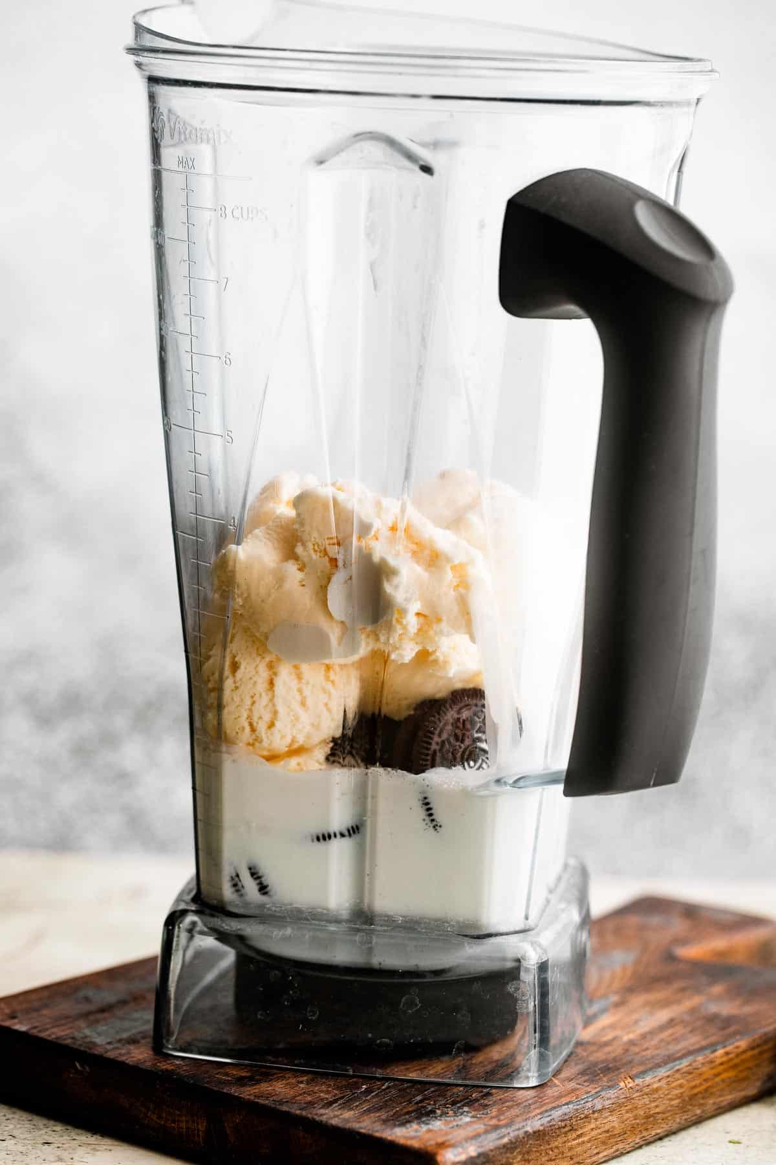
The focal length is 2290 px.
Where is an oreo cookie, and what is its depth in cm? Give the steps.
Position in the image: (443, 734)
Edge pixels: (391, 762), (484, 713)
Size in the image = √((484 − 391)² + (762 − 713)²) = 105 px
Real size ≈ 3.0 cm
Distance from the camera = focal length × real size ÷ size in the image = 2290 × 3.0 ÷ 105 = 65.4 cm
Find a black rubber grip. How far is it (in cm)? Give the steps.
Position in the image: (634, 459)
Edge pixels: (611, 175), (657, 780)
Size in the image = √((657 − 611)² + (780 − 175)²) = 607 px
Real size ≈ 16.6 cm
Distance from the camera = focal length × real size ÷ size in the image = 2290 × 16.6 ÷ 607 = 62.6 cm
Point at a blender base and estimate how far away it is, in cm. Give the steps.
Position in the image: (375, 1002)
Edge pixels: (158, 988), (581, 995)
Size in the image = √((581 − 158)² + (995 − 988)²) = 423 px
Real size ≈ 12.5 cm
Distance from the camera = focal length × real size ÷ size in the image = 2290 × 12.5 ÷ 423 = 67.7 cm
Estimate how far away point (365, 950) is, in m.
0.68
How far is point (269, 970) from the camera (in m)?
0.69
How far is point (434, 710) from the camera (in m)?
0.66
